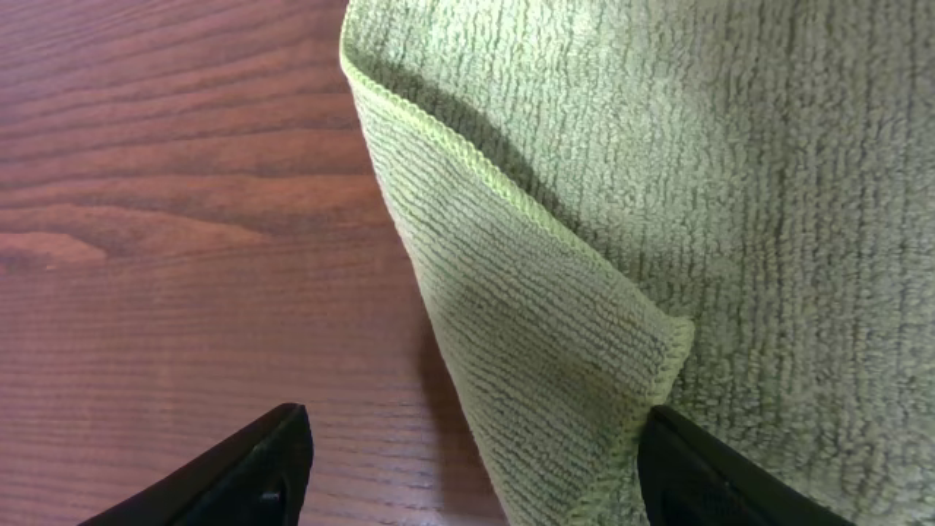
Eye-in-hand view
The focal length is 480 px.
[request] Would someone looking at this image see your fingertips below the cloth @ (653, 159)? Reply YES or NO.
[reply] YES.
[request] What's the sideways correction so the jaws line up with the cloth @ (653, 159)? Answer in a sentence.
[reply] The left/right displacement of the cloth @ (653, 159) relative to the tool tip is 4.7 cm right.
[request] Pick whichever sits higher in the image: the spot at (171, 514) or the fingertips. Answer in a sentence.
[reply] The fingertips are higher in the image.
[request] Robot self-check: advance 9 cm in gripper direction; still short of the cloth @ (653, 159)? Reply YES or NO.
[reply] NO
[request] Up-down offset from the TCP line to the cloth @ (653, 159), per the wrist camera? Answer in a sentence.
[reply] In the end effector frame, the vertical misalignment between the approach axis and the cloth @ (653, 159) is 4.3 cm up.
